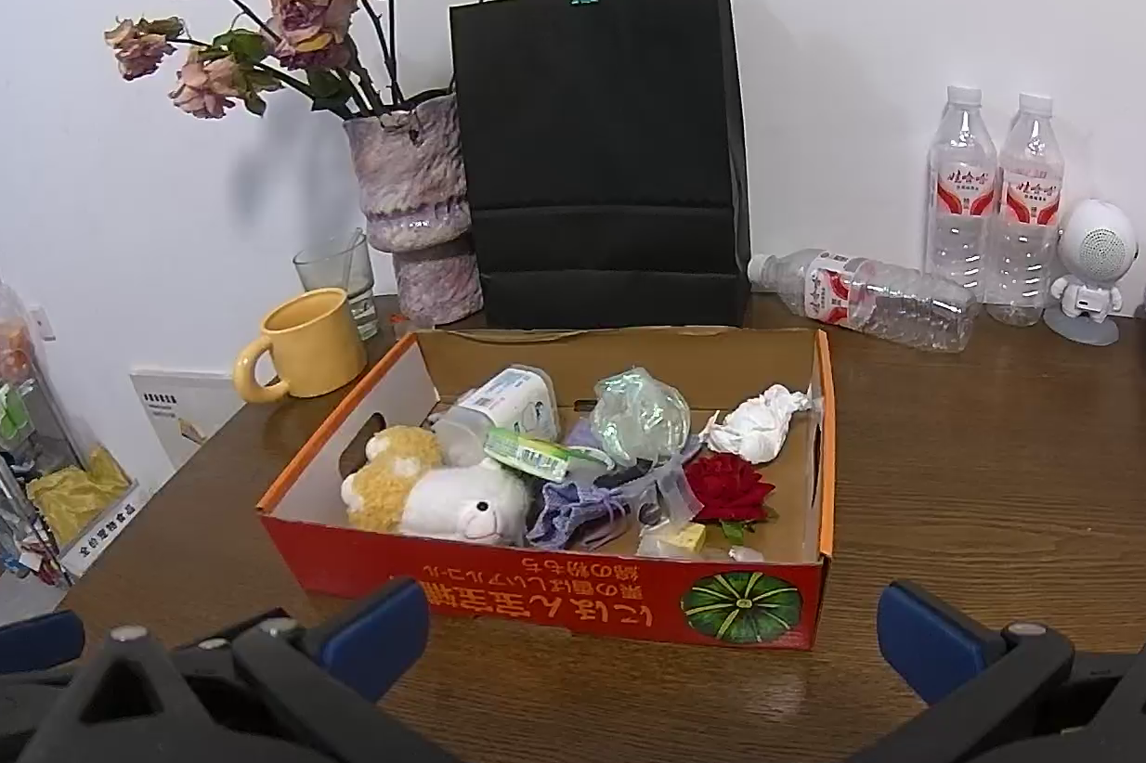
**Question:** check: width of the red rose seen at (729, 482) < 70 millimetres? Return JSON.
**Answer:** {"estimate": true}

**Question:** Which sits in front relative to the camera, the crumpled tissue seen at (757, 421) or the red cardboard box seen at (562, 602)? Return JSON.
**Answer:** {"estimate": "red cardboard box"}

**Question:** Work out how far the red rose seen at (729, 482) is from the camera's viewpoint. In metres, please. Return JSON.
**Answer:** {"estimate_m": 0.42}

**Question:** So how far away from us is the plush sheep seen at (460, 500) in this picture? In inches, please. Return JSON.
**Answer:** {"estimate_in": 16}

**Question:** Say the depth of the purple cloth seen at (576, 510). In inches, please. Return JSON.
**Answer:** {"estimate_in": 15}

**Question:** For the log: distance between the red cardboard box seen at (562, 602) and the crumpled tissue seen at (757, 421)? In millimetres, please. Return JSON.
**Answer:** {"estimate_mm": 189}

